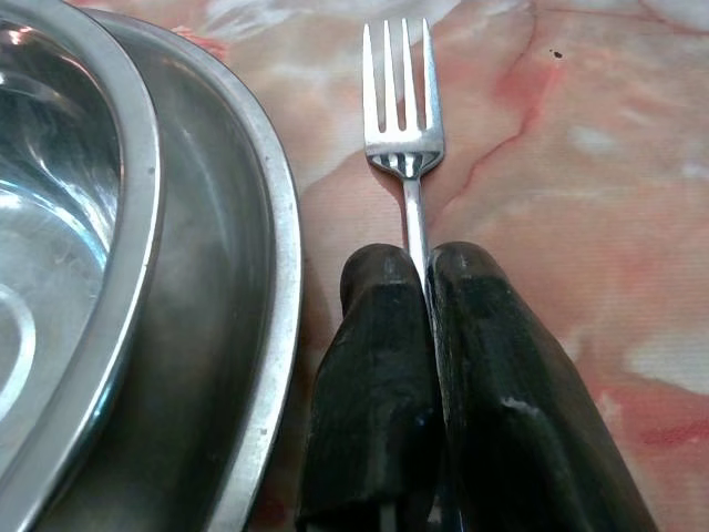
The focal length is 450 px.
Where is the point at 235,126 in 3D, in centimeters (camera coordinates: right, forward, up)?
(-2.7, 10.1, 3.0)

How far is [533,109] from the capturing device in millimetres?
136

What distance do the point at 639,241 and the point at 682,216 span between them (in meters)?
0.015

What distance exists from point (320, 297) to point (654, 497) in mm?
76

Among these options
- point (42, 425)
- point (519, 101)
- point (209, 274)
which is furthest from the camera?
point (519, 101)

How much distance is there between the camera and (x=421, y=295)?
0.264 feet

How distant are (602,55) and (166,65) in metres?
0.140

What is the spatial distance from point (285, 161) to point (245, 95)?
23 millimetres

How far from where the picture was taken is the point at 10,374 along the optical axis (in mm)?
97

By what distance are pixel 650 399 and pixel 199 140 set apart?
116 millimetres

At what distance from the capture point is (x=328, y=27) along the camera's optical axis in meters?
0.168

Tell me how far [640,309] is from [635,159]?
4.7 centimetres

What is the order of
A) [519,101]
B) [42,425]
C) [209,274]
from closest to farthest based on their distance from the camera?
[42,425]
[209,274]
[519,101]

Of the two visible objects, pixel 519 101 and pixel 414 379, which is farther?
pixel 519 101

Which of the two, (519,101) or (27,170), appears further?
(519,101)

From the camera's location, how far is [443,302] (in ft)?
0.245

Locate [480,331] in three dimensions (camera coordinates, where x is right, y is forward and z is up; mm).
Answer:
(18, 63, -11)

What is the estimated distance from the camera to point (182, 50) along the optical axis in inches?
4.46

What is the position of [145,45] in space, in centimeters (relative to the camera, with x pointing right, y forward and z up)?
(-5.4, 11.5, 5.6)

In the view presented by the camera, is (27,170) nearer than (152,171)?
No

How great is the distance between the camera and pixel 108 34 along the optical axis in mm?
84

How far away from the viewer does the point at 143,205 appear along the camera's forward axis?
0.063 meters

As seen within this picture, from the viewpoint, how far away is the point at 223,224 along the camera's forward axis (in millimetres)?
100
